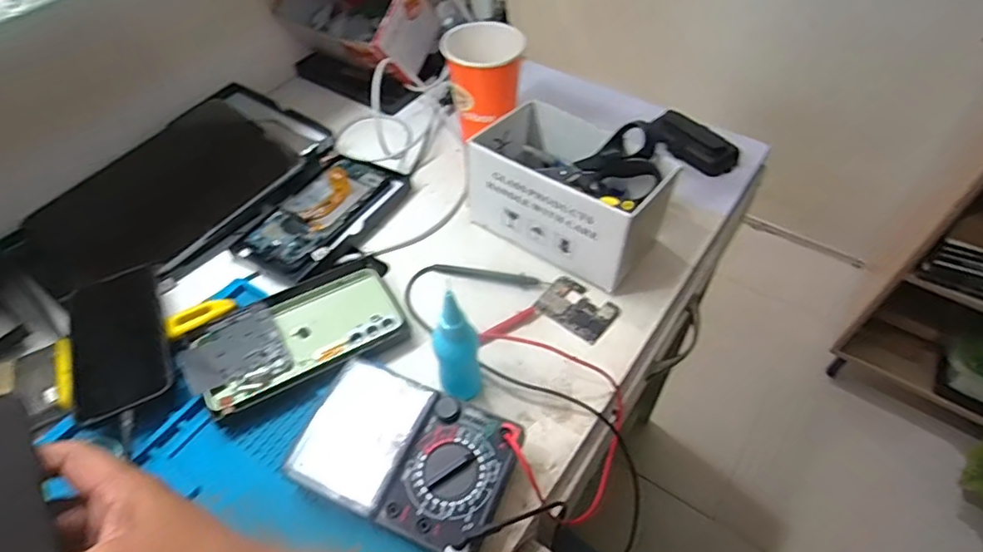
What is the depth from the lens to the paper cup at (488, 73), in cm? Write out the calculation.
Opposite edges: (470, 22), (470, 139)
Real span parallel to the image plane ≈ 13.0 cm
Span in the image = 139 − 22 = 117 px
Focal length ≈ 560 px
Depth = focal length × real span ÷ span in the image = 560 × 13.0 ÷ 117 = 62.2 cm
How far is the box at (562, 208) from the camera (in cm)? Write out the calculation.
Opposite edges: (467, 143), (658, 232)
Real span parallel to the image plane ≈ 20.6 cm
Span in the image = √((658 − 467)² + (232 − 143)²) = 211 px
Depth = focal length × real span ÷ span in the image = 560 × 20.6 ÷ 211 = 54.7 cm
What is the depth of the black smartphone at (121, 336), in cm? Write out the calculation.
Opposite edges: (121, 274), (121, 412)
Real span parallel to the image plane ≈ 11.7 cm
Span in the image = 412 − 274 = 138 px
Depth = focal length × real span ÷ span in the image = 560 × 11.7 ÷ 138 = 47.5 cm
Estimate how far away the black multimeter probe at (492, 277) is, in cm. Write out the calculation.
Opposite edges: (433, 266), (544, 284)
Real span parallel to the image plane ≈ 10.9 cm
Span in the image = √((544 − 433)² + (284 − 266)²) = 112 px
Depth = focal length × real span ÷ span in the image = 560 × 10.9 ÷ 112 = 54.5 cm
